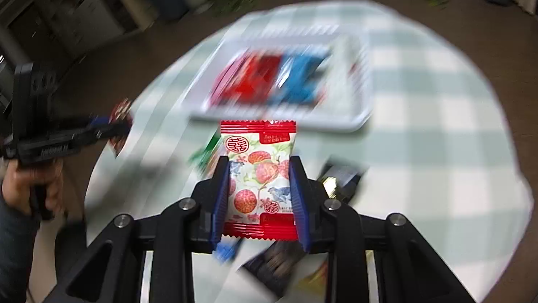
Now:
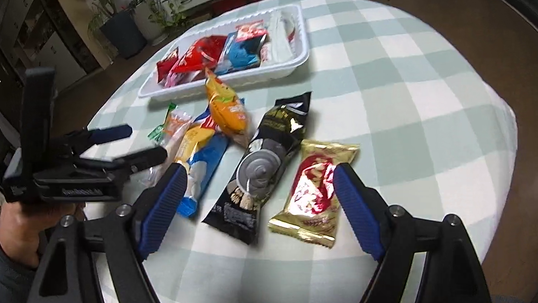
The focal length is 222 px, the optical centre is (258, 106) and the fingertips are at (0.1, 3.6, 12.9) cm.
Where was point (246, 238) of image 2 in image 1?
[276, 291]
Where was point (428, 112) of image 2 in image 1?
[461, 207]
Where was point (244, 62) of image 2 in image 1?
[299, 97]
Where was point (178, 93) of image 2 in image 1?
[225, 118]
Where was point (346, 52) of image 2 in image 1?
[404, 108]
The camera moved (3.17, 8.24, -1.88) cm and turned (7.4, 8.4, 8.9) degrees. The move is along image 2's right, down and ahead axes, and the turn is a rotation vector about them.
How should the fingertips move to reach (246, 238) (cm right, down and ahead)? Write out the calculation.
Same point in image 1: (276, 291)
Lens distortion: too large to triangulate
Estimated depth ≈ 14.2 cm
Right of the camera ≈ -0.9 cm
Down from the camera ≈ 9.7 cm
From the fingertips = (right, down, depth) - fingertips = (-0.9, 9.7, 14.2) - (0.1, 3.6, 12.9) = (-1.0, 6.1, 1.3) cm
Between the fingers? no
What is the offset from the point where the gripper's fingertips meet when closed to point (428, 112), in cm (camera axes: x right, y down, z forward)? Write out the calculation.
Same point in image 1: (461, 207)
Lens distortion: too large to triangulate
Estimated depth ≈ 16.9 cm
Right of the camera ≈ 16.4 cm
Down from the camera ≈ 0.6 cm
From the fingertips = (right, down, depth) - fingertips = (16.4, 0.6, 16.9) - (0.1, 3.6, 12.9) = (16.3, -3.0, 4.0) cm
Between the fingers? no
